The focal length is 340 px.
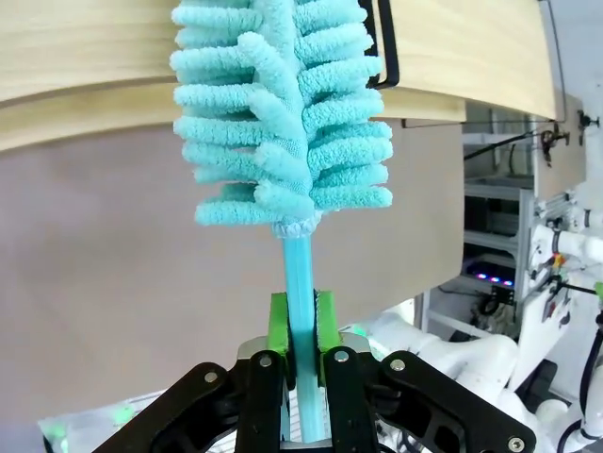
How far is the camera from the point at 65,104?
0.259 meters

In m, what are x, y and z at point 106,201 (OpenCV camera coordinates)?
(-0.279, -0.053, 0.413)

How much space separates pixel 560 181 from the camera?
4.808ft

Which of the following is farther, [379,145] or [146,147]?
[146,147]

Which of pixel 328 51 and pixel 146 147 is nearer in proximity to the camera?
pixel 328 51

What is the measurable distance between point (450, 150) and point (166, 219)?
0.680 m

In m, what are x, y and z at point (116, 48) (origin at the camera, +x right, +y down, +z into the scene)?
(-0.099, -0.098, 0.136)

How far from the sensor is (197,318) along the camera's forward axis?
1.671 feet

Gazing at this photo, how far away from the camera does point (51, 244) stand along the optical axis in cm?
37.5

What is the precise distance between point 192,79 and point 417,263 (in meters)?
0.744

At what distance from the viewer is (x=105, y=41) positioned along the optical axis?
0.432ft

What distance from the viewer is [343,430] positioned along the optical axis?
7.4 cm

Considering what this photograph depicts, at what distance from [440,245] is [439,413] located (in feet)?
2.595

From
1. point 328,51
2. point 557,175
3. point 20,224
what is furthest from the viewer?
point 557,175

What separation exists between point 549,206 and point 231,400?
73.11 inches

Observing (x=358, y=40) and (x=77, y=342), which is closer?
(x=358, y=40)

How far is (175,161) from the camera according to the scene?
46.0cm

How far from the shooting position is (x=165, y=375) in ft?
1.616

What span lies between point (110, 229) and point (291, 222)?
413 mm

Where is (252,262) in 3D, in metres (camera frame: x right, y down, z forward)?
(-0.092, 0.037, 0.546)

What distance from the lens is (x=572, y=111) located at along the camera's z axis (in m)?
1.559

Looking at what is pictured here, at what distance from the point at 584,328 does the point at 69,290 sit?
3.340 meters

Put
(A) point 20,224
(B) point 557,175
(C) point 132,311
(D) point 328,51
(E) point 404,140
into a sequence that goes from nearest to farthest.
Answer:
1. (D) point 328,51
2. (A) point 20,224
3. (C) point 132,311
4. (E) point 404,140
5. (B) point 557,175
